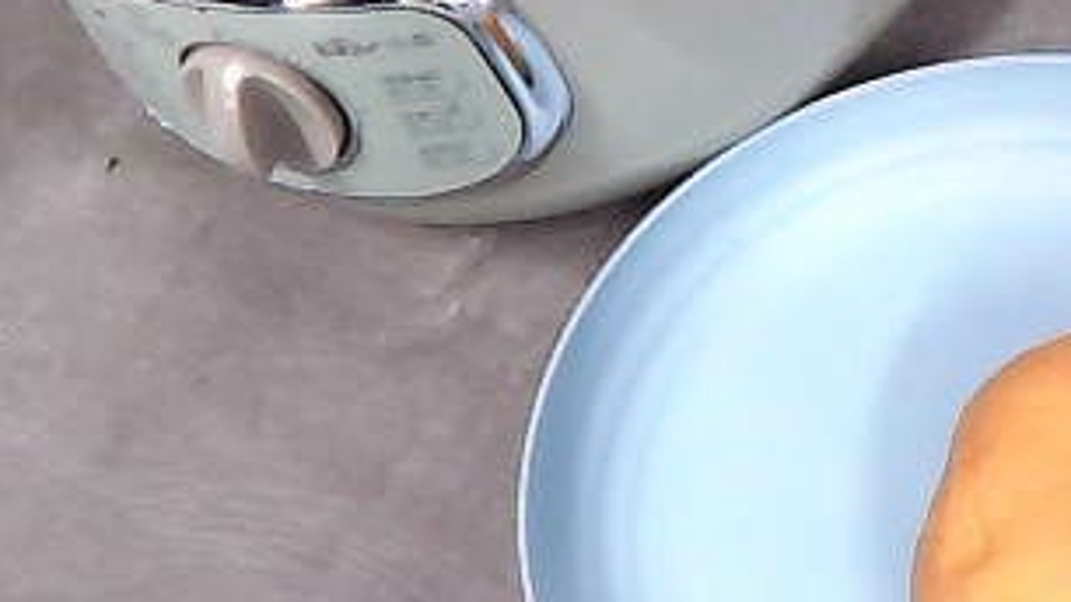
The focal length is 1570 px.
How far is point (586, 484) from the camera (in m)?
0.365
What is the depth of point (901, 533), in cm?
34.4
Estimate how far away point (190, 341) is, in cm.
43.6
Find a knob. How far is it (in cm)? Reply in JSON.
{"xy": [267, 117], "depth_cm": 34.2}
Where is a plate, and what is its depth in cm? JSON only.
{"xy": [764, 372], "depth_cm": 36.9}
